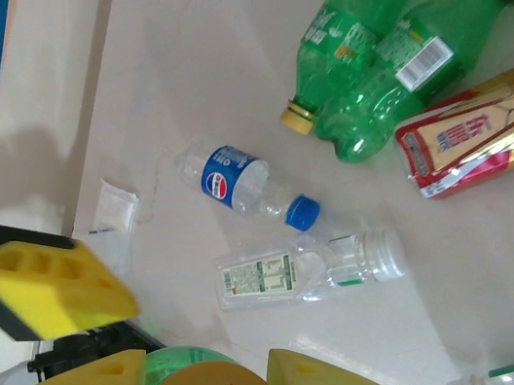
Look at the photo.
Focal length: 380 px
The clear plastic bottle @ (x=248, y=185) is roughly 53 millimeters across.
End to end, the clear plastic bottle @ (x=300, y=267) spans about 158 millimeters.
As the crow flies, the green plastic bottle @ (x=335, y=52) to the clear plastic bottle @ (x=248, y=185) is 128 millimeters.
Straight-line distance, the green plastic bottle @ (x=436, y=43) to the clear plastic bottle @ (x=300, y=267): 182 millimeters.
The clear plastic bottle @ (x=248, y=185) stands 60 millimeters high.
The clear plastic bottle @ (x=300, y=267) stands 62 millimeters high.
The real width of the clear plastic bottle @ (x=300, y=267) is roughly 56 millimeters.
